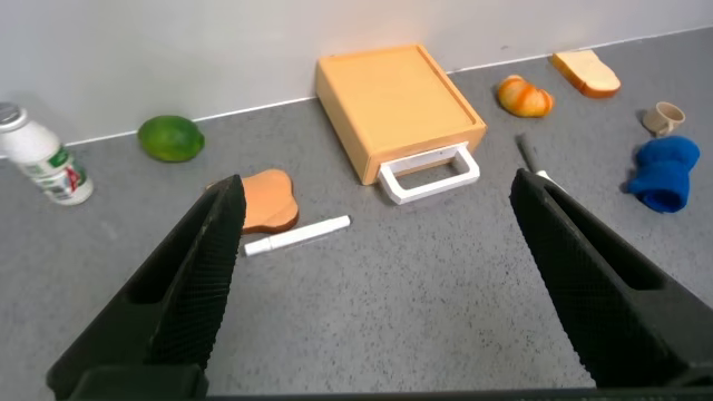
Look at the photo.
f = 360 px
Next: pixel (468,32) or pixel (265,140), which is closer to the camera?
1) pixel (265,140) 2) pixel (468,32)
1) pixel (265,140)
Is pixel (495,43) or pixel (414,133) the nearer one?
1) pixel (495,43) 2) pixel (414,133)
2) pixel (414,133)
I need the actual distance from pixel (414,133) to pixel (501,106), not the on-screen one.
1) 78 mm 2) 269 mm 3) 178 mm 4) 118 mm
2) 269 mm
